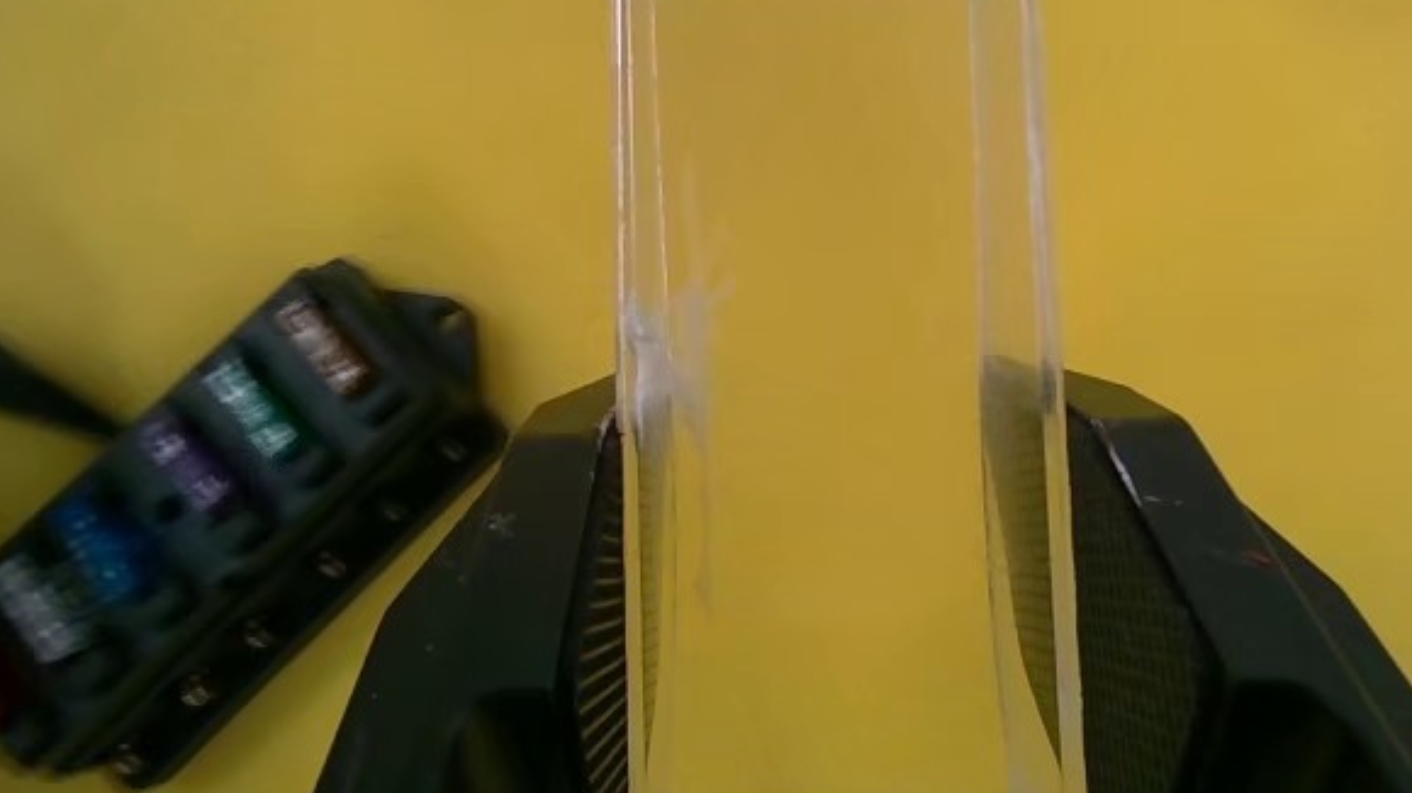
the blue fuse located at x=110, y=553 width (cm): 1.1
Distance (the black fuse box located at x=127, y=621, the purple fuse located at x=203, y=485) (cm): 2.5
